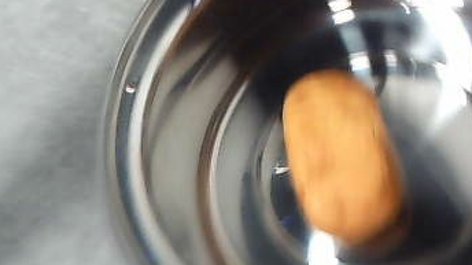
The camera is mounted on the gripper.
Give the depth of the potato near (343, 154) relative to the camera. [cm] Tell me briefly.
Around 29.6 centimeters.
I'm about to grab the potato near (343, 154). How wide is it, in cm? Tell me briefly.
Looks like 5.1 centimeters.
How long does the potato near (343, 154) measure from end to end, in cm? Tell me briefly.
Around 9.3 centimeters, longest side.
